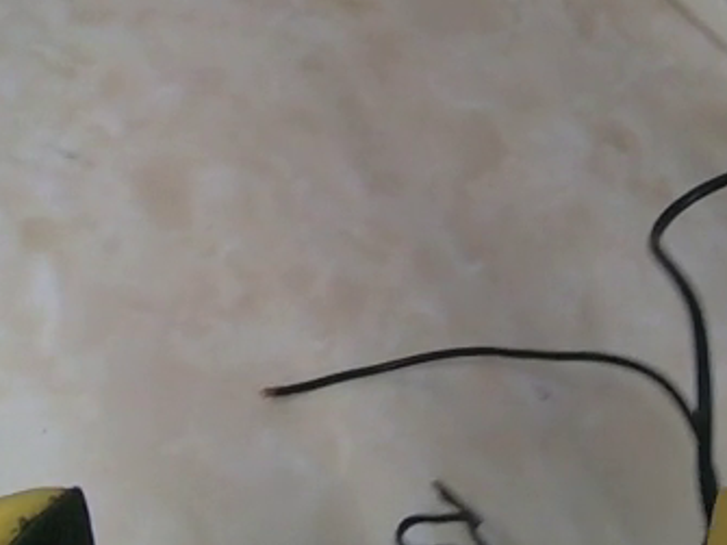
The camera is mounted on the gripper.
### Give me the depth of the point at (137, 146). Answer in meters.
Somewhere near 0.271 m.

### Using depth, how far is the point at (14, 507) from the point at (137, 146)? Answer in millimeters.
It comes to 196 mm.

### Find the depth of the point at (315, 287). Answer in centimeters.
That's 26.0 cm.

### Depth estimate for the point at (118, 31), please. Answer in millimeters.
Somewhere near 291 mm.

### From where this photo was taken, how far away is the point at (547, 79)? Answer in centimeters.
Roughly 32.1 cm.

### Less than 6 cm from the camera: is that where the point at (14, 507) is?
no

